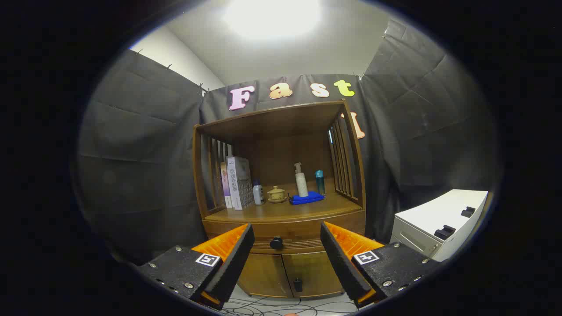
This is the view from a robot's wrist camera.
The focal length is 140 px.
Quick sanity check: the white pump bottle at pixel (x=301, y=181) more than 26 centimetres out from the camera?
yes
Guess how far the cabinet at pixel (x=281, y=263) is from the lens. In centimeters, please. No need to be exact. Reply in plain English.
About 36 centimetres from the camera.
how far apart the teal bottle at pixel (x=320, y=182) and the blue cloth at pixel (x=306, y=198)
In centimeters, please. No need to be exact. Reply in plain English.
roughly 12 centimetres
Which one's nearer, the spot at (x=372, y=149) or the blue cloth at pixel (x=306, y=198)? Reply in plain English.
The blue cloth at pixel (x=306, y=198) is closer to the camera.
